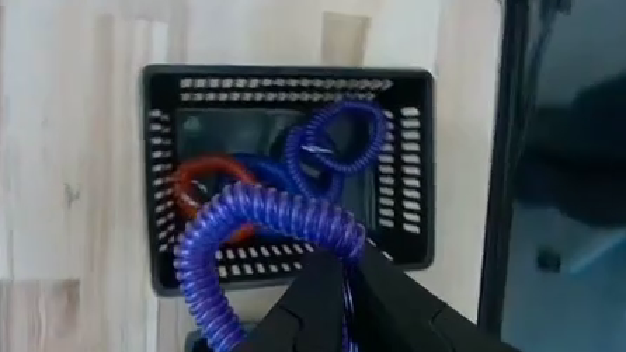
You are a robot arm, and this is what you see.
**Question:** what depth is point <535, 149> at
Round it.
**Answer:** About 1.24 m

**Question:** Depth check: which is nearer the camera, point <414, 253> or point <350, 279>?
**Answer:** Point <350, 279>

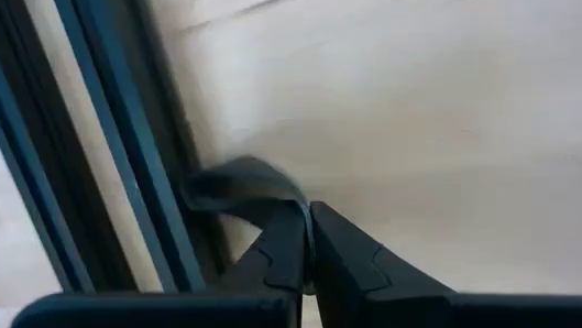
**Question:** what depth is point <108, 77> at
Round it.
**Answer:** About 0.12 m

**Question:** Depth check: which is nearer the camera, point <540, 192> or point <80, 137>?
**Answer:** Point <540, 192>

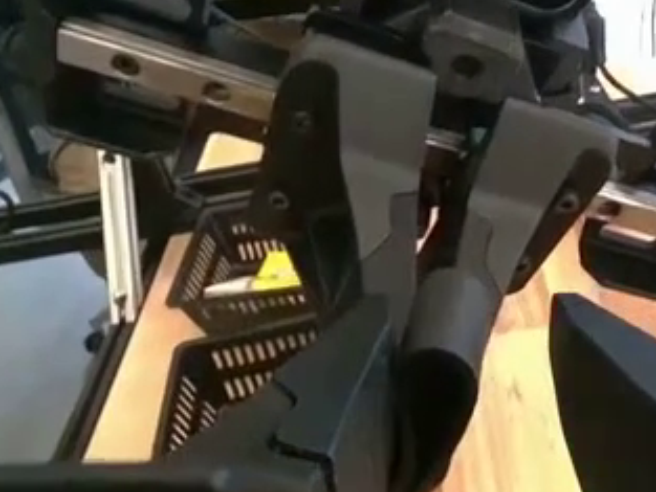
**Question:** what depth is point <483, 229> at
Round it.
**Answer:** About 0.13 m

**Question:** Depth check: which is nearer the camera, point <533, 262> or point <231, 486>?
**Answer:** Point <231, 486>

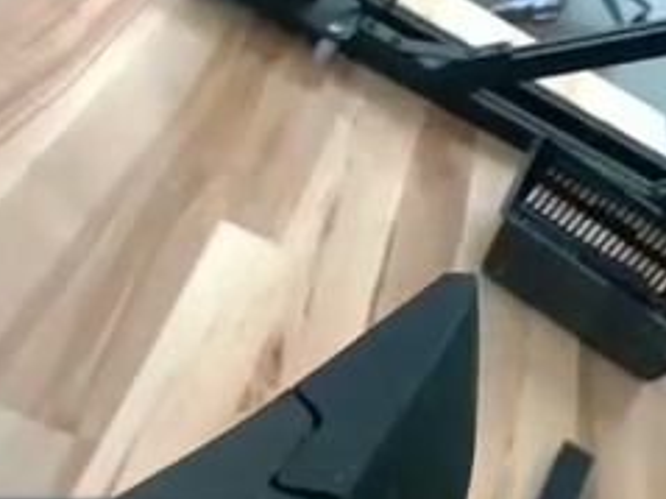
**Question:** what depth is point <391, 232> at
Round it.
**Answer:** About 0.54 m

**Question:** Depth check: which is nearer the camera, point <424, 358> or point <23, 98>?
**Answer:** Point <424, 358>

